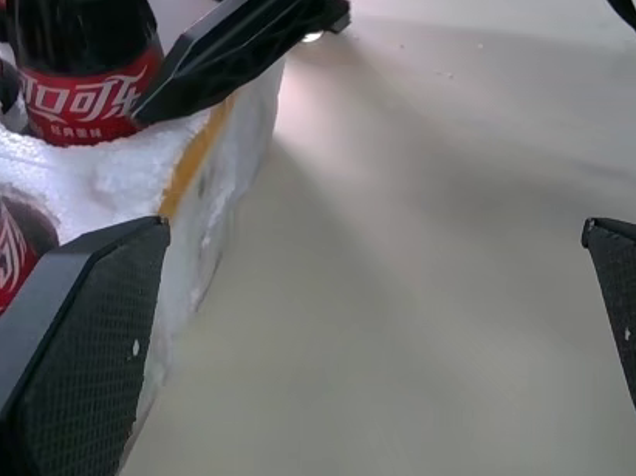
Question: Camera distance of the point at (x=276, y=305)?
A: 263 mm
B: 440 mm
Answer: A

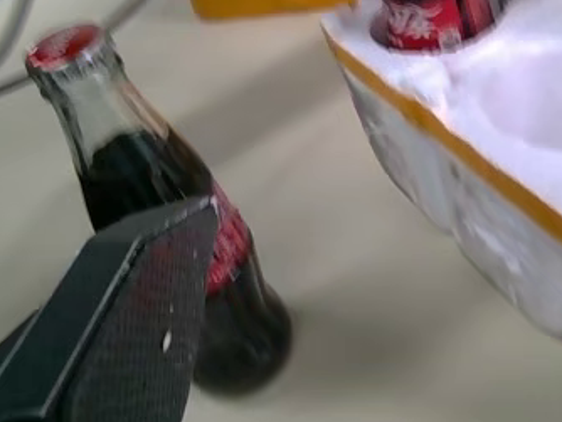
Question: Camera distance of the point at (x=174, y=182)?
A: 247 mm
B: 412 mm
Answer: A

